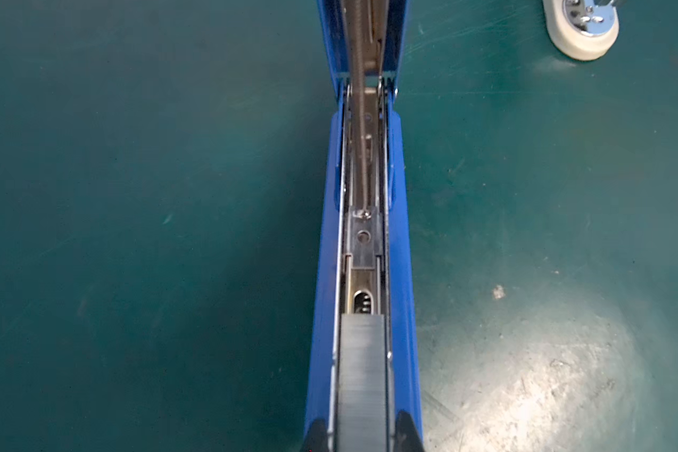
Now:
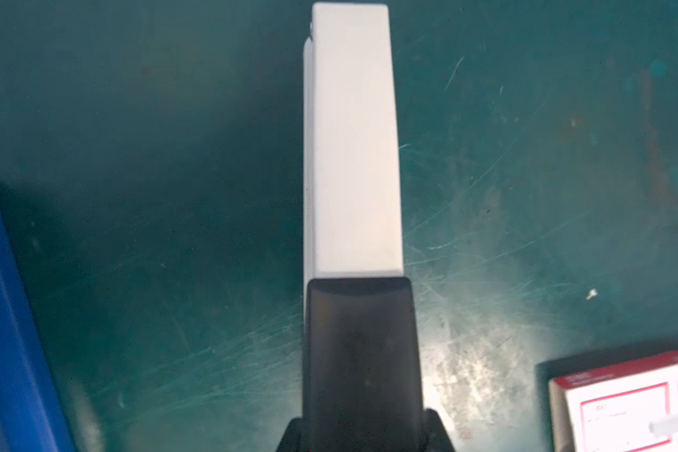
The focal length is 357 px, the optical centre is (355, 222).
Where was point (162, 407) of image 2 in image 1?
[452, 35]
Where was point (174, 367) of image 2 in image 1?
[456, 7]
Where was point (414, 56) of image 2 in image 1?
out of view
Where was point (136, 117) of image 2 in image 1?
out of view
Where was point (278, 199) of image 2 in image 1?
out of view
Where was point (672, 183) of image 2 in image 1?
out of view
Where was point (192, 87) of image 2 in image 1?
out of view
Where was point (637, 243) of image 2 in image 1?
out of view
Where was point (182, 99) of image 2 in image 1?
out of view
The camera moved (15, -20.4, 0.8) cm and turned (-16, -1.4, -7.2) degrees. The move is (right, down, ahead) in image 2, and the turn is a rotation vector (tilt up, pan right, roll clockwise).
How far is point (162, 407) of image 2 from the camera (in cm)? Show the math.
Same point in image 1: (452, 35)
Lens distortion: small, but non-square pixels can throw off triangulation
Depth ≈ 14.7 cm
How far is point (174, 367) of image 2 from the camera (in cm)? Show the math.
Same point in image 1: (456, 7)
Lens distortion: small, but non-square pixels can throw off triangulation
Depth ≈ 14.6 cm
